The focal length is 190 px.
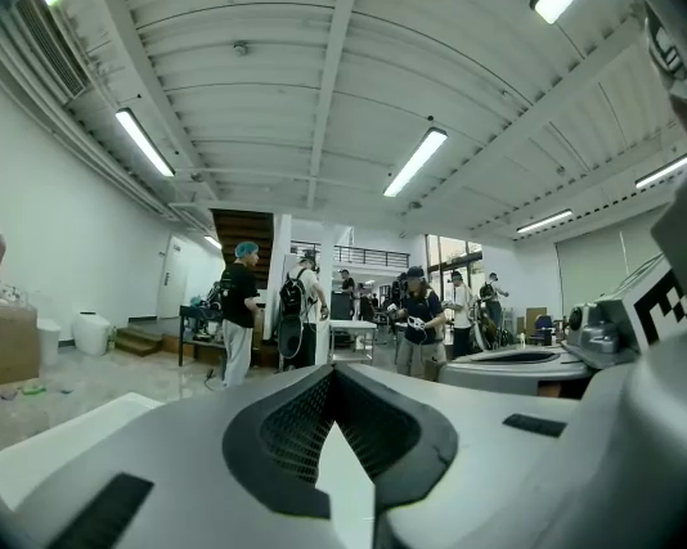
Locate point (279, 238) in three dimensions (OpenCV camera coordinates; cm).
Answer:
(-122.8, -69.3, 359.7)

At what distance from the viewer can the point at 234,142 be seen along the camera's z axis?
1942 mm

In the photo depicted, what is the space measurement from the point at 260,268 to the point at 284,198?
5.655ft

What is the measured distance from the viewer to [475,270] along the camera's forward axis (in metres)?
5.74

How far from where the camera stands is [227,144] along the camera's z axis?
6.442 ft

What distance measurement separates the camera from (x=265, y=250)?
419.3cm

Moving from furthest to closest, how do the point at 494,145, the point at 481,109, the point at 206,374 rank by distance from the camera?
the point at 206,374
the point at 494,145
the point at 481,109

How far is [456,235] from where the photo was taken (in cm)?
415.3

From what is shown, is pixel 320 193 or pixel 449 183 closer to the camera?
pixel 449 183

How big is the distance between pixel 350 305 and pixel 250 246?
231.5 centimetres

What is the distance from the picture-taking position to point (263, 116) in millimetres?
1615

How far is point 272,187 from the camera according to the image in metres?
2.98

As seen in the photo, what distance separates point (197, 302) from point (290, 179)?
234.1 centimetres

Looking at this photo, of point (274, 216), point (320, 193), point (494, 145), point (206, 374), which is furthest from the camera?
point (274, 216)

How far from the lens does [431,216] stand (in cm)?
375.9

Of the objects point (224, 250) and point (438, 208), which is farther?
point (224, 250)

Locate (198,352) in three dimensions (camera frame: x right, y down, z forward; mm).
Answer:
(-2304, 1281, 2570)

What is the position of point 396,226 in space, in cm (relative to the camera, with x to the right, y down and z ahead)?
(108.7, -96.3, 380.6)

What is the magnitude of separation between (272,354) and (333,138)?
320.6cm

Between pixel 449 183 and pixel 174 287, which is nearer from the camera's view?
pixel 449 183

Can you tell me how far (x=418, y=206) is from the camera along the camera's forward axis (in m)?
2.67

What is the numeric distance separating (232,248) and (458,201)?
4903 millimetres

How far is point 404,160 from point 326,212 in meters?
1.69
